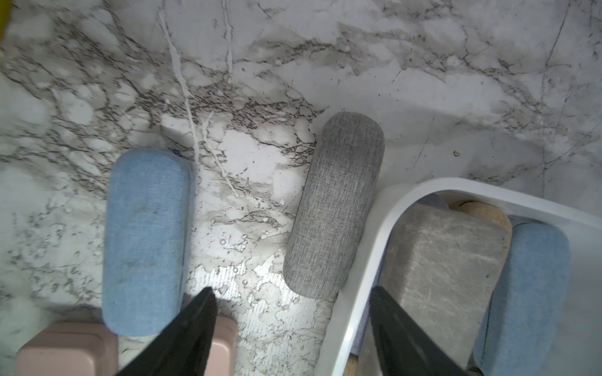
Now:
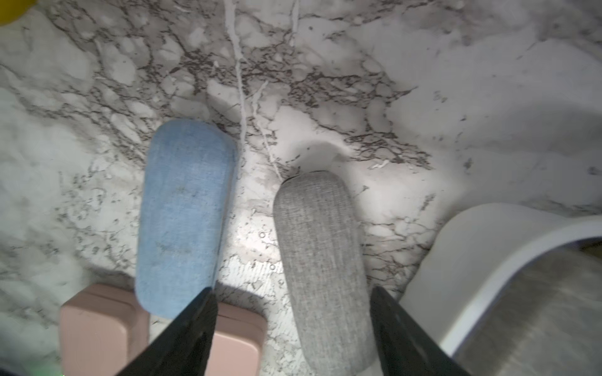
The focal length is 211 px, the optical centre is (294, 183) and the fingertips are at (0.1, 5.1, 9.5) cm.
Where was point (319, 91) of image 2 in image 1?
[256, 116]
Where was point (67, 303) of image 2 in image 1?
[24, 347]
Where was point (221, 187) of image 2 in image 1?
[179, 202]
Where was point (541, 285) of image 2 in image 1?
[412, 232]
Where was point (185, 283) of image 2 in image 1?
[152, 295]
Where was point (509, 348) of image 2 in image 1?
[404, 281]
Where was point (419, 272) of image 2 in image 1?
[356, 255]
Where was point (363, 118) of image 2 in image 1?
[293, 133]
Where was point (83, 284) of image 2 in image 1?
[41, 326]
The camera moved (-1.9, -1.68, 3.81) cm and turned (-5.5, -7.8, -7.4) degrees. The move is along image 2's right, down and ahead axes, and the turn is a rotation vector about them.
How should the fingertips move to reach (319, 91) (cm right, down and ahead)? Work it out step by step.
In image 1: (256, 116)
Lens distortion: small
Corrected for the turn = (256, 116) rotated by (5.5, 7.8, 7.4) degrees = (295, 91)
Disparity in x = 295 - 319 = -24 px
Pixels from centre = 295 - 294 = 1 px
Depth = (focal length * move right - pixels from centre * move ahead) / disparity = (211 * (-1.9) - 1 * 3.81) / (-24) = (-400.9 - 3.81) / (-24) = -404.71 / (-24) = 16.9 cm
Right of the camera: about 2.0 cm
Down from the camera: about -6.9 cm
From the fingertips = (right, down, depth) - fingertips = (2.0, -6.9, 16.9) - (0.1, 5.1, 9.5) = (1.9, -12.0, 7.4) cm
If I closed now, would that point be between the fingertips? no
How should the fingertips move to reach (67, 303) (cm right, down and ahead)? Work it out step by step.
In image 1: (24, 347)
Lens distortion: small, but non-square pixels can throw off triangulation
Depth: about 18.5 cm
Right of the camera: about -19.9 cm
Down from the camera: about 9.9 cm
From the fingertips = (right, down, depth) - fingertips = (-19.9, 9.9, 18.5) - (0.1, 5.1, 9.5) = (-20.0, 4.8, 9.0) cm
If I closed now, would that point be between the fingertips? no
